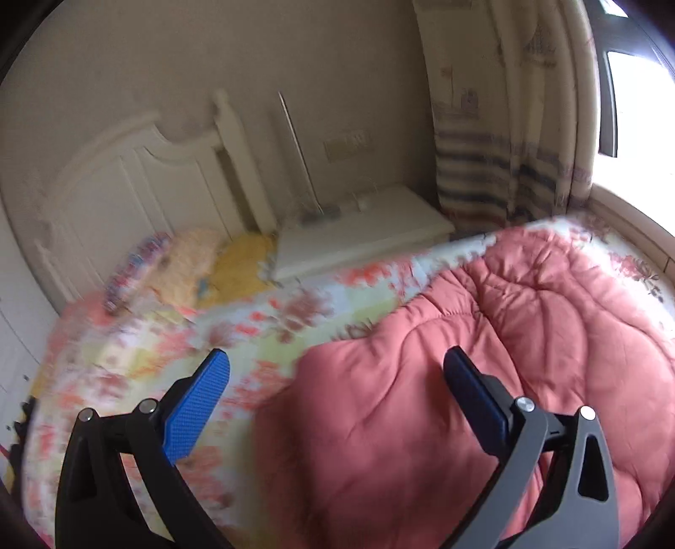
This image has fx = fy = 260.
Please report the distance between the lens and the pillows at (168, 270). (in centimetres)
Somewhere near 72.2 cm.

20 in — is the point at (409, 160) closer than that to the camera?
no

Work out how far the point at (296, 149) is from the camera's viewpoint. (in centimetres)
Around 83.7 cm.

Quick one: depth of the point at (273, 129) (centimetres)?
It's 81.7 cm away.

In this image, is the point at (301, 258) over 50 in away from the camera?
no

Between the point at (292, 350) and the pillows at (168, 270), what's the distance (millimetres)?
The distance is about 675 mm.

